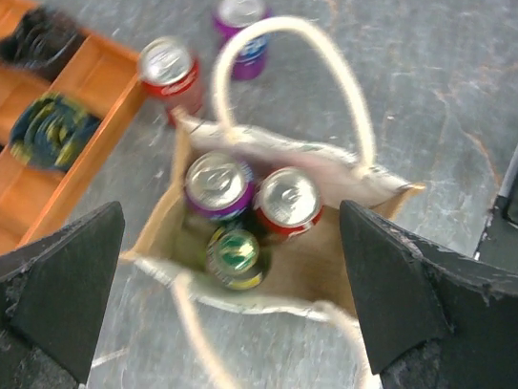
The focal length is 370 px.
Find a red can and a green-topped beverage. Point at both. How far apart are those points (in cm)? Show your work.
Red can: at (288, 201), depth ≈ 33.4 cm
Green-topped beverage: at (236, 255), depth ≈ 25.3 cm
Difference in the image plane ≈ 5.5 cm
Depth difference = 33.4 − 25.3 = 8.1 cm
Total distance = √(difference in the image plane² + depth difference²) = √(5.5² + 8.1²) = 9.8 cm
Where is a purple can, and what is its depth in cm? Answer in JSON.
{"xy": [219, 183], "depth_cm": 34.3}
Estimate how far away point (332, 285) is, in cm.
41.7
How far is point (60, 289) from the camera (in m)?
0.095
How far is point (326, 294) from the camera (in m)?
0.415
